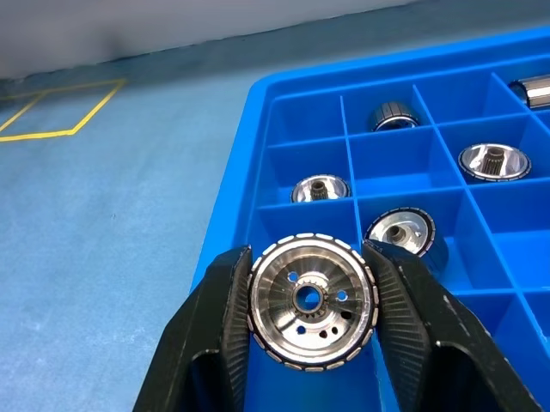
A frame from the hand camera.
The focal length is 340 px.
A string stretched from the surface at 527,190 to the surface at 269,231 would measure 128 millimeters.
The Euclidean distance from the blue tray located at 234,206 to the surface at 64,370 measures 135 millimeters.
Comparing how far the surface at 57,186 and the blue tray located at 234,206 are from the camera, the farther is the surface at 57,186.
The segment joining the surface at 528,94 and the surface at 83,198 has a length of 342 millimeters.
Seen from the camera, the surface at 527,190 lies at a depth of 160 millimeters.
